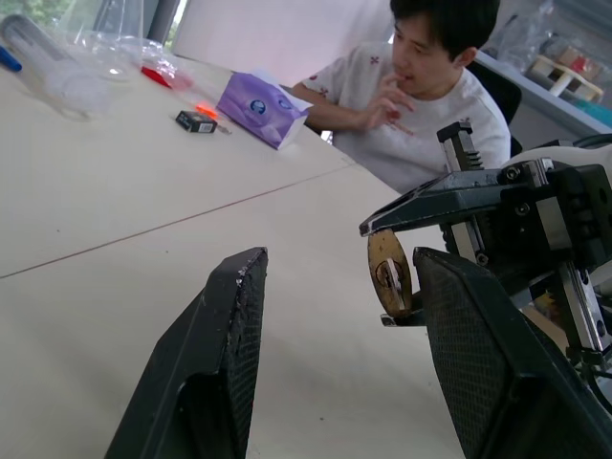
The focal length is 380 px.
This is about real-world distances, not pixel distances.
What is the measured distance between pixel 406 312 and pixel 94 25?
1.650 feet

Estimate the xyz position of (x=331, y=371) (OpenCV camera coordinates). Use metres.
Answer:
(0.017, 0.094, 0.252)

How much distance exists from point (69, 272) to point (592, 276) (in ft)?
0.844

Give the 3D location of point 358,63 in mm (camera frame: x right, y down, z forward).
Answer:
(129, -419, 936)

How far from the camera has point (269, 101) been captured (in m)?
0.547

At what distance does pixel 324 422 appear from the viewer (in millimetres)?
217

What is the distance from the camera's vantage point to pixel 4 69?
1.118ft

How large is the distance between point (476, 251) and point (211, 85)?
0.588m

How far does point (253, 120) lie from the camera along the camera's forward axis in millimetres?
559

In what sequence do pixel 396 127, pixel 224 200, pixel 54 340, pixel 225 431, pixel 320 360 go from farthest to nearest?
1. pixel 396 127
2. pixel 224 200
3. pixel 320 360
4. pixel 54 340
5. pixel 225 431

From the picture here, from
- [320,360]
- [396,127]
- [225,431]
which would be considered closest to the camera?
[225,431]

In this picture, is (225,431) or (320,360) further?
(320,360)

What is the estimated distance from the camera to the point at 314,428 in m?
0.210

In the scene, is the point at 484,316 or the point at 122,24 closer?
the point at 484,316

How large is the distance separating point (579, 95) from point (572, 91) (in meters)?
0.025

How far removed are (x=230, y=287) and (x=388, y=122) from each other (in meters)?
0.882

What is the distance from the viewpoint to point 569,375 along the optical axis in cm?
6.0

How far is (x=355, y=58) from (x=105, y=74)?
65.7 centimetres

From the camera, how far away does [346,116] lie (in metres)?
0.911

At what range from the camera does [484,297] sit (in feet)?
0.228

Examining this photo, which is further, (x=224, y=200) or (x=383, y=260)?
(x=224, y=200)

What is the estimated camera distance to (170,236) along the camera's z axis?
0.282 metres

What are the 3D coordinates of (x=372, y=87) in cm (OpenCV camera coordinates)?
(16.1, -35.1, 91.5)
